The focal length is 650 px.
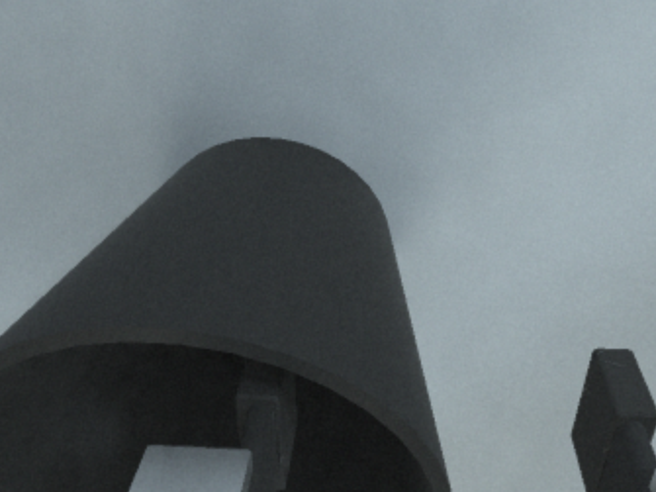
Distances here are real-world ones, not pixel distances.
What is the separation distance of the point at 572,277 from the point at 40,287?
0.156 metres

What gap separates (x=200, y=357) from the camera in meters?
0.183

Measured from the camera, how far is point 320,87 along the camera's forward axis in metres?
0.152

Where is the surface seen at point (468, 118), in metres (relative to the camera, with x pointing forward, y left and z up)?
(0.152, -0.034, 0.031)

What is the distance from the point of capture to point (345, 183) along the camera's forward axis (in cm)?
15.4

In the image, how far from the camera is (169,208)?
0.129 metres

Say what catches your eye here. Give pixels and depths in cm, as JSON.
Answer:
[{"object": "cup", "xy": [230, 283], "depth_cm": 10.3}]

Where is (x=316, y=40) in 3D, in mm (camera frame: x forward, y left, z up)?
(145, 3, 47)

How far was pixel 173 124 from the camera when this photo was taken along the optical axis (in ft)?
0.533

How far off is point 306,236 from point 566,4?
0.248 feet

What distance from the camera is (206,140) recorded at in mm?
164

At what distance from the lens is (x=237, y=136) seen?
16.3cm

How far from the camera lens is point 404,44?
0.468 feet

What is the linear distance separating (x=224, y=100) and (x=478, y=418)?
0.135m
